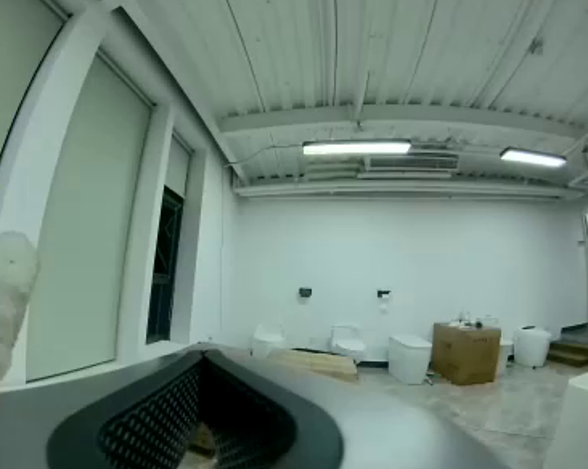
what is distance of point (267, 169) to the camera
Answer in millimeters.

~3622 millimeters.

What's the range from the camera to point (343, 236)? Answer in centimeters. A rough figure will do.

~361 centimeters.

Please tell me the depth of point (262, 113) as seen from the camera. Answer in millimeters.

~2397 millimeters.

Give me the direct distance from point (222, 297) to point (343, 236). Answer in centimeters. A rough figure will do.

~188 centimeters.

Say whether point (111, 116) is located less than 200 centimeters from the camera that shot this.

Yep.

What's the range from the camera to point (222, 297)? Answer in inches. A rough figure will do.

~115 inches.

